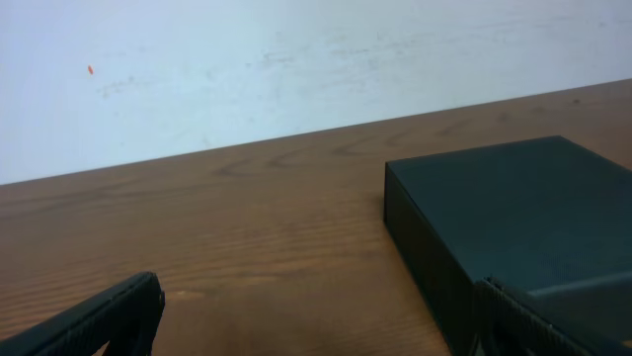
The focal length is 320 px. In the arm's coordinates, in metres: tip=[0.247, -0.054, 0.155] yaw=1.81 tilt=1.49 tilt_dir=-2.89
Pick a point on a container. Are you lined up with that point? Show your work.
Container: at (513, 222)
Where the gripper would land if lowered straight down: below the image
Error right in the image ≈ 0.139 m
Error up in the image ≈ 0.124 m
Image right, in the arm's axes = (cos(yaw), sin(yaw)) = (cos(1.81), sin(1.81)) = (-0.237, 0.972)
Image up, in the arm's axes = (-sin(yaw), cos(yaw)) = (-0.972, -0.237)
Move = error right × image right + error up × image up = 0.139 × (-0.237, 0.972) + 0.124 × (-0.972, -0.237) = (-0.153, 0.106) m
New position = tip + move = (0.247, -0.054) + (-0.153, 0.106) = (0.094, 0.052) m
Length of the move = √((-0.153)² + 0.106²) = 0.186 m
Lined up (within 0.02 m)? 0.186 ≥ 0.02, so no
